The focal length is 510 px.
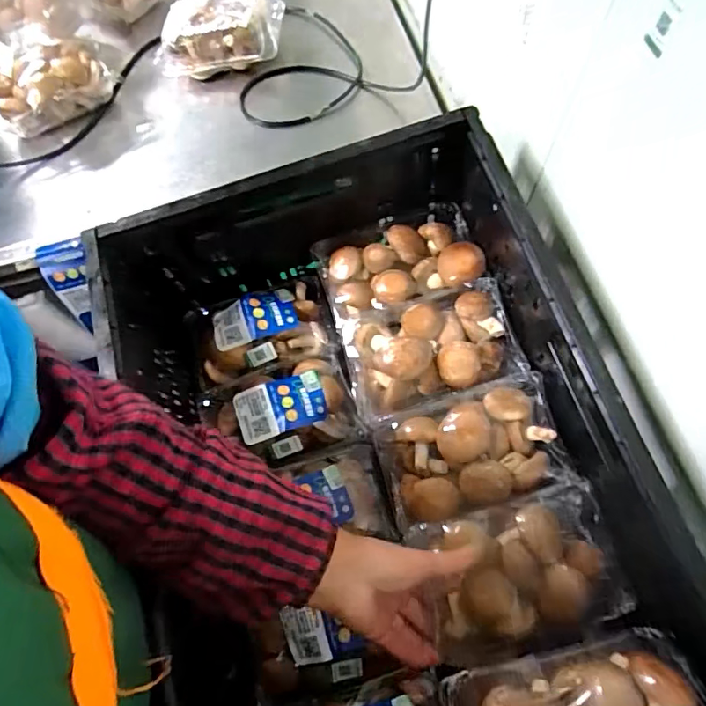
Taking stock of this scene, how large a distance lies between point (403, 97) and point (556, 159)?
26.3 centimetres

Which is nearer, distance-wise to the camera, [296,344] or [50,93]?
[296,344]

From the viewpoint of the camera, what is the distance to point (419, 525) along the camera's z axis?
47.1 centimetres

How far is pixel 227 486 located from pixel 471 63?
63.8cm

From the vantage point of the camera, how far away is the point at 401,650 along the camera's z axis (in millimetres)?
441

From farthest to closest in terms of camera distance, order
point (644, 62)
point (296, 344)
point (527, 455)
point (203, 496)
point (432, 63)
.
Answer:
point (432, 63) → point (296, 344) → point (527, 455) → point (644, 62) → point (203, 496)

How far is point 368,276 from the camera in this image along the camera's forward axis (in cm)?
57.3

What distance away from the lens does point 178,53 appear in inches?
27.39

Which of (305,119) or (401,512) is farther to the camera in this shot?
(305,119)

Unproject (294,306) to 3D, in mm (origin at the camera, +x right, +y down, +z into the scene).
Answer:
(-70, -55, 613)

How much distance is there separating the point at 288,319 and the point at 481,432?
0.857 feet

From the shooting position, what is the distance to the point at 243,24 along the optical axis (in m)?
0.673

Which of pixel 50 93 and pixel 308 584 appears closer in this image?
pixel 308 584

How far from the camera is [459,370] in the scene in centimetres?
50.4

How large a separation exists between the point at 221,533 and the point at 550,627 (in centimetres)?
30.0

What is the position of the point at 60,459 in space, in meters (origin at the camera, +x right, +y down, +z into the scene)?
(-0.161, 0.059, 0.284)

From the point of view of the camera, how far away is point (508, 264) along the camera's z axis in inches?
19.84

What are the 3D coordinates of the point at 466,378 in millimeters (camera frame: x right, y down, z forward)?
(114, 25, 509)

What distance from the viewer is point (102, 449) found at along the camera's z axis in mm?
302

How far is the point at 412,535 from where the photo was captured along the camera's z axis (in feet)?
1.552

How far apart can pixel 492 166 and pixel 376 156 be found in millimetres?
113

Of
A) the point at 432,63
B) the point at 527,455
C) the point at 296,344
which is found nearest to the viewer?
the point at 527,455

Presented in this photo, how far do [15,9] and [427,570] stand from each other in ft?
2.977
